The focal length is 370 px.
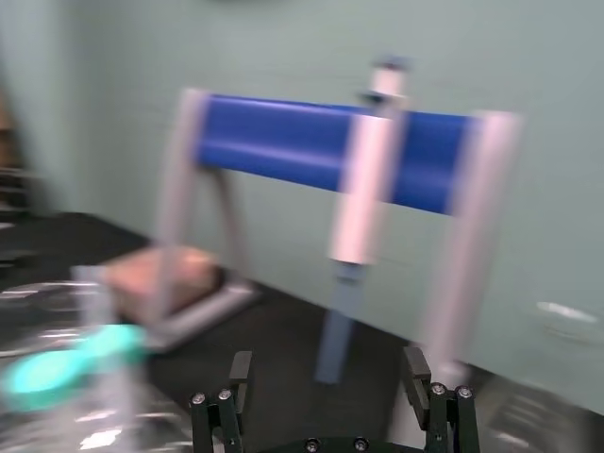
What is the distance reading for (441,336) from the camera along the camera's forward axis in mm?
256

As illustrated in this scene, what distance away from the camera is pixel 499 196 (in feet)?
1.92

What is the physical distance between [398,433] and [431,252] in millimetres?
450

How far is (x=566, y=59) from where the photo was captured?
49.7cm

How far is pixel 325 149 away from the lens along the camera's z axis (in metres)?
0.30

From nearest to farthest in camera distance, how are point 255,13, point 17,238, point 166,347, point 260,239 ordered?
1. point 166,347
2. point 17,238
3. point 255,13
4. point 260,239

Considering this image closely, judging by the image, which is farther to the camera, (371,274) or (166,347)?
(371,274)

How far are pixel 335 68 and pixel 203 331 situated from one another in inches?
20.31

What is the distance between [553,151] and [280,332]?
46.2 cm

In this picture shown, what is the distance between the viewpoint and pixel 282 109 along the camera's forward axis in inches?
12.67

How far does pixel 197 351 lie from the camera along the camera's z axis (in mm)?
414

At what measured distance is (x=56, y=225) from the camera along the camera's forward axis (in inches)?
28.71

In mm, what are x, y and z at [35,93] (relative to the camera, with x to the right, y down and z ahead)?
(-1012, -520, 1378)

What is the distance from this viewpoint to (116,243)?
26.39 inches

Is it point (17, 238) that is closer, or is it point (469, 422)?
point (469, 422)

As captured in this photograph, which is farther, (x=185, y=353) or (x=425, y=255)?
(x=425, y=255)

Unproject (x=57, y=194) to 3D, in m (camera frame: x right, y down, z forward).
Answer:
(-1.025, -0.155, 1.519)

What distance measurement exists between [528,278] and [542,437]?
41.1cm

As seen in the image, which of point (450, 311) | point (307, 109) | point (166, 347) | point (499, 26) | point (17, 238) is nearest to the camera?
point (450, 311)

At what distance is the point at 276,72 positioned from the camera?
2.486 feet

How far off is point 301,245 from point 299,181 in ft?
1.77

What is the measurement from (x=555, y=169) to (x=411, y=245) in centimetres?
25.9

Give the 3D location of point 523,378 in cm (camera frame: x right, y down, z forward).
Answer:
(14.8, 10.0, 25.0)
